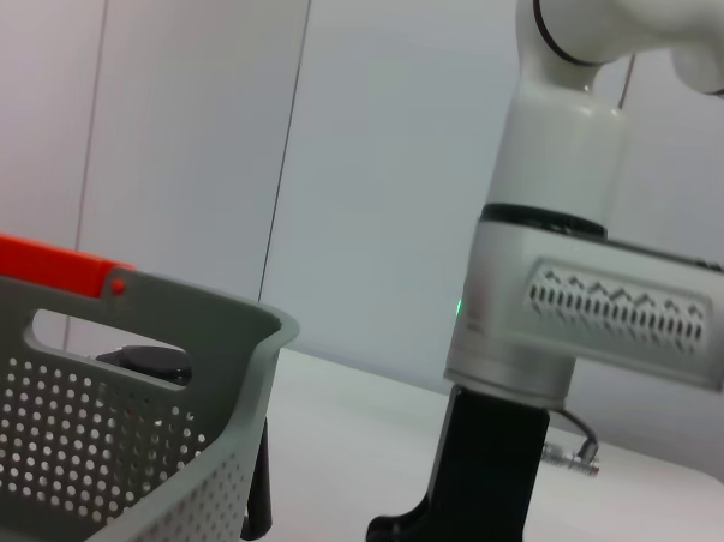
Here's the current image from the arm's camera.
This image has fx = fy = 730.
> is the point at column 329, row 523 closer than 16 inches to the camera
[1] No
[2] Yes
[1]
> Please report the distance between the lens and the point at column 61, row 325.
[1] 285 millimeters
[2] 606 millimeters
[2]
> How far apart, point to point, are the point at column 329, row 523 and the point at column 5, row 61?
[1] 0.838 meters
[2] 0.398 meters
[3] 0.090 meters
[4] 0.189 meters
[2]
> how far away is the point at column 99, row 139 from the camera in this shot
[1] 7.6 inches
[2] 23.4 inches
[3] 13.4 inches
[2]
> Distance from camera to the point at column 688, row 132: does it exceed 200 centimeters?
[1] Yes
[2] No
[2]
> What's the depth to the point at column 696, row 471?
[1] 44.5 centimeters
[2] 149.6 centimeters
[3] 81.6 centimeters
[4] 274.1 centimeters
[3]
